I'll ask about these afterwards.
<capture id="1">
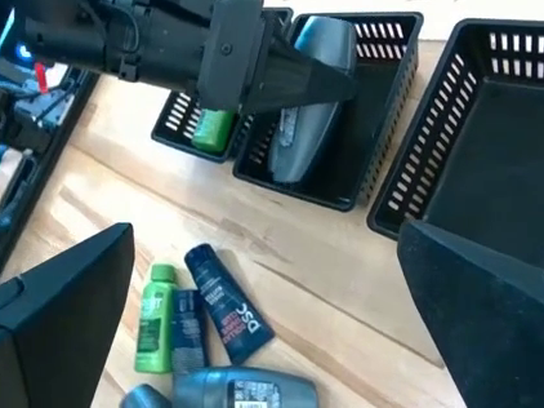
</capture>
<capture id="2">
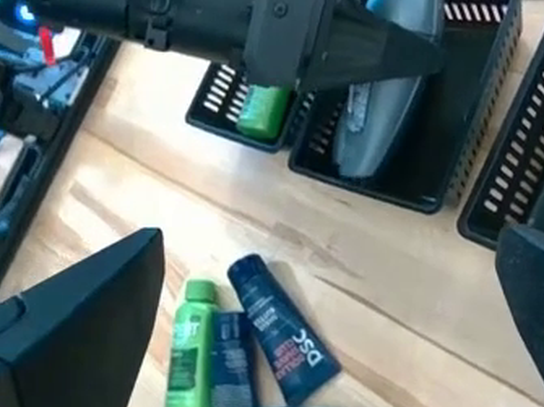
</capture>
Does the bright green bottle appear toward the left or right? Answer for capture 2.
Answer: left
